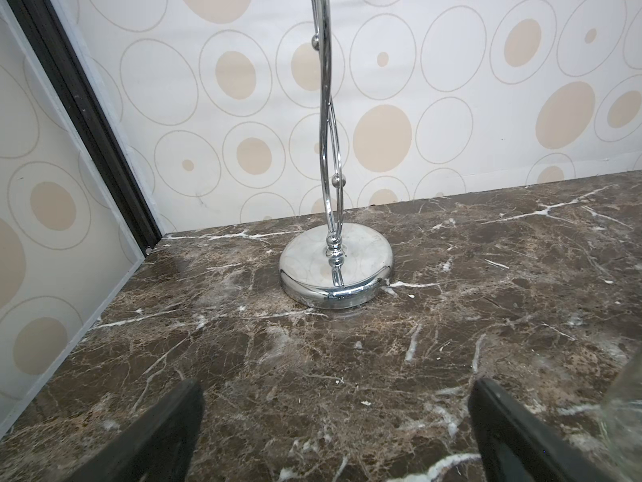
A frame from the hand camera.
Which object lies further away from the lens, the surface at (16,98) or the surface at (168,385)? the surface at (16,98)
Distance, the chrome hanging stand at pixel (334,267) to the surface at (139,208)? roughly 14.6 in
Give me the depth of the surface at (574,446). roughly 6.5 in
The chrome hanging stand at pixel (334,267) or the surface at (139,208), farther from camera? the surface at (139,208)
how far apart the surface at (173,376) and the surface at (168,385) roughly 0.3 in
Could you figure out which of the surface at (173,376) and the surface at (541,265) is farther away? the surface at (541,265)
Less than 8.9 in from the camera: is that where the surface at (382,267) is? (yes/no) no
